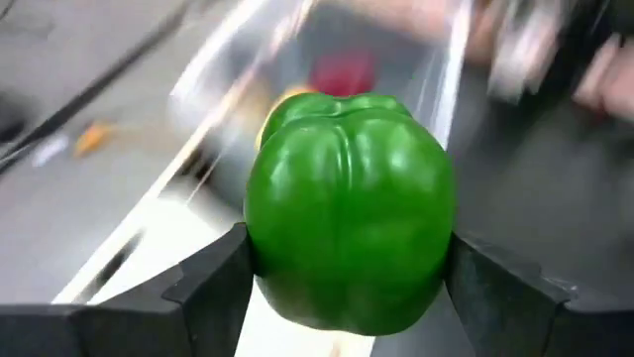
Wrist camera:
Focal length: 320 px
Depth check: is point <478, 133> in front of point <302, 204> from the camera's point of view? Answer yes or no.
No.

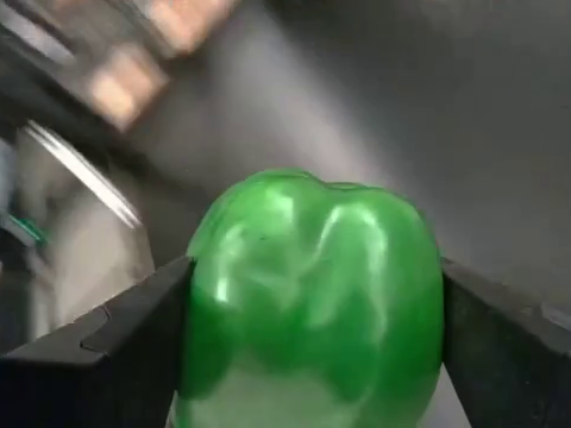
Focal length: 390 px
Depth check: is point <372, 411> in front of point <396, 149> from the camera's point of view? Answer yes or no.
Yes.

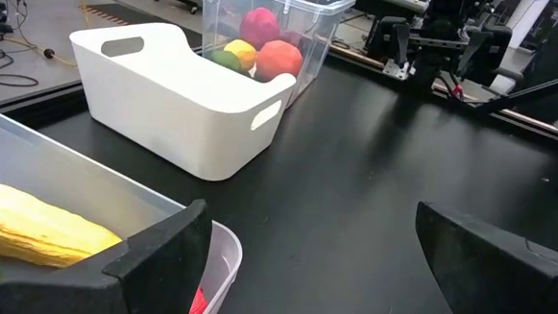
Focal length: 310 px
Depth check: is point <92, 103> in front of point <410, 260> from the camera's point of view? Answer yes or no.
No.

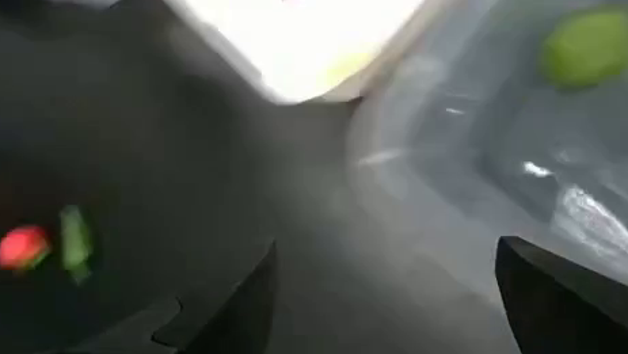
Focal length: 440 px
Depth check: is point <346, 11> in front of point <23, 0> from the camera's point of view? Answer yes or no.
Yes.

